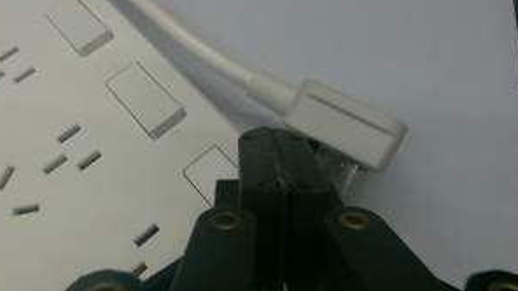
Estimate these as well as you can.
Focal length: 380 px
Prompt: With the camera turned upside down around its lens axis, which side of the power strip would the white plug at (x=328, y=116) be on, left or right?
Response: Left

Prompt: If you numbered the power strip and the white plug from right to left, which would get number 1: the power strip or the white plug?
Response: The white plug

